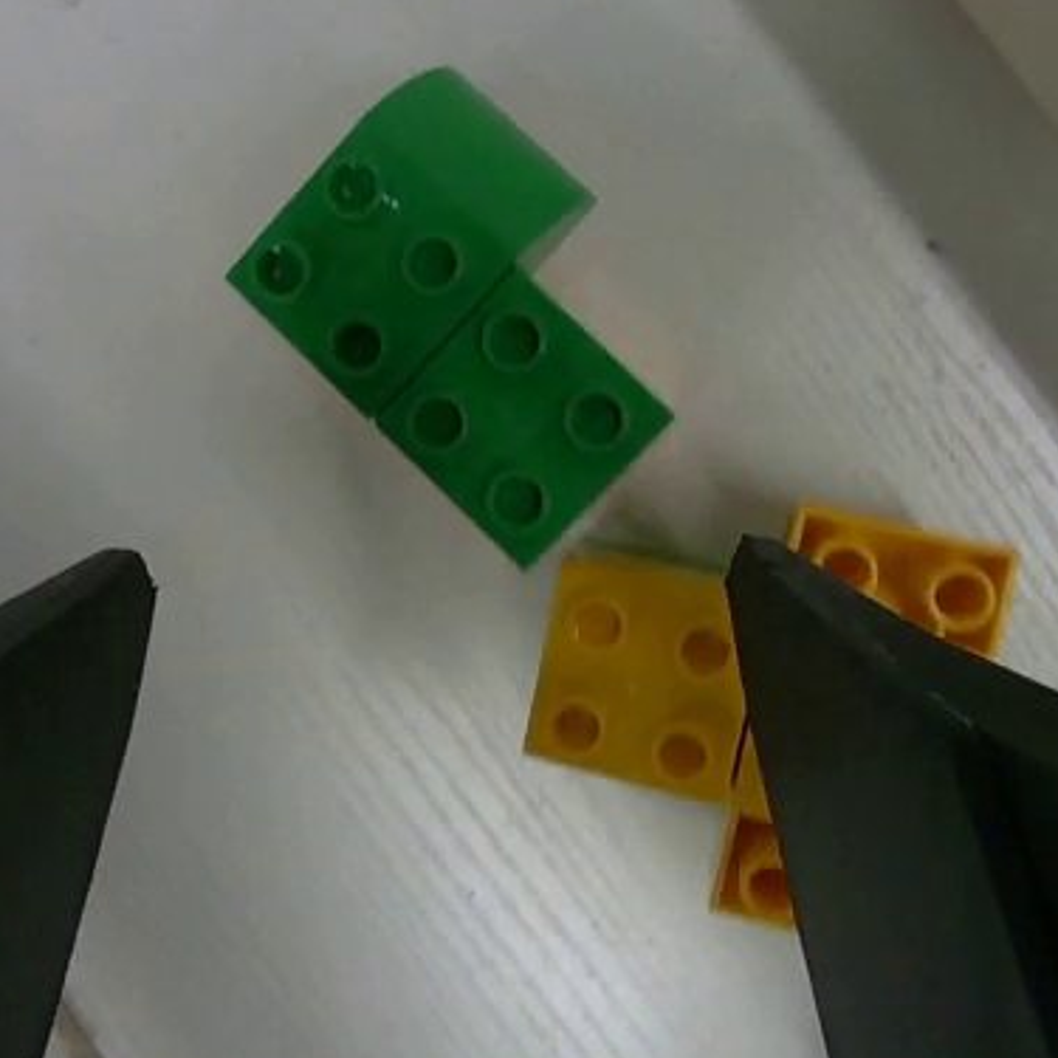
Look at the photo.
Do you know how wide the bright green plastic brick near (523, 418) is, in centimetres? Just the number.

3.0

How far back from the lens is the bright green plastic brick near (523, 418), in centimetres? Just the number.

15.8

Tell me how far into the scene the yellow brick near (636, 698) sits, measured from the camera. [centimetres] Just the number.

16.6

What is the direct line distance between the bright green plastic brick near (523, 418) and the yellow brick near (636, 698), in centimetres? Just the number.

4.6

